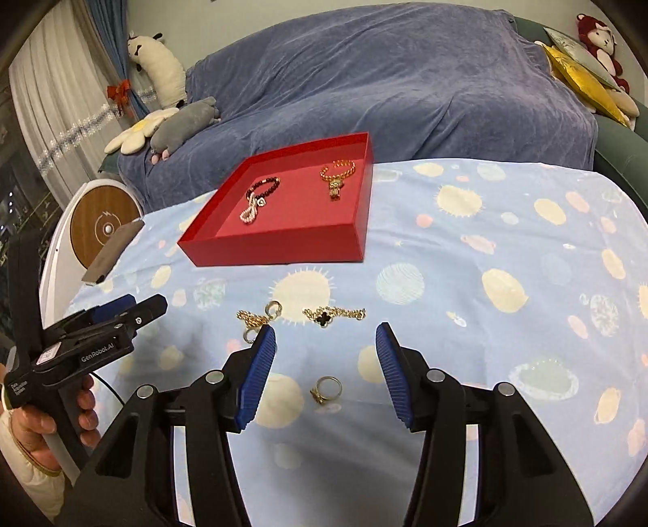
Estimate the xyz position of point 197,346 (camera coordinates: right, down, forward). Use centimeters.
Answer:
(-13.4, 8.8, 23.0)

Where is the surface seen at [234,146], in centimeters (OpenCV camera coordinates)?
(-34.0, -44.3, 83.0)

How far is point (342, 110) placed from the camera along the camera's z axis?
70.4 cm

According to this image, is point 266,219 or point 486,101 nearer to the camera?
point 266,219

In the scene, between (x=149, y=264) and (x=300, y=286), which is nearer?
(x=300, y=286)

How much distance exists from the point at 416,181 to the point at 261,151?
66.9 cm

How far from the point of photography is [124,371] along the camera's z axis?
22.5cm

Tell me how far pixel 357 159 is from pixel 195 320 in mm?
348

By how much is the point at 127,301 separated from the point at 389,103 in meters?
0.826

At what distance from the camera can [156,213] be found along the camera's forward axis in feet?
1.744

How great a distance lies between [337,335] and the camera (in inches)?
8.11

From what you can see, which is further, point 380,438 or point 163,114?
point 163,114

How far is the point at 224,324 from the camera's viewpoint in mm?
244

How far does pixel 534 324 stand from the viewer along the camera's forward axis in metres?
0.152

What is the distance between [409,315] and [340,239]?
0.092 meters

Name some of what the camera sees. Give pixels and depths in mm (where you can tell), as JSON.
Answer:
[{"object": "gold ring", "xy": [326, 389]}, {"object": "red tray", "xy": [280, 249], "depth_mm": 260}, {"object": "black clover bracelet", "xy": [324, 318]}]

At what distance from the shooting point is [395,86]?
2.432ft

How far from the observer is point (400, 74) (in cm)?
80.1
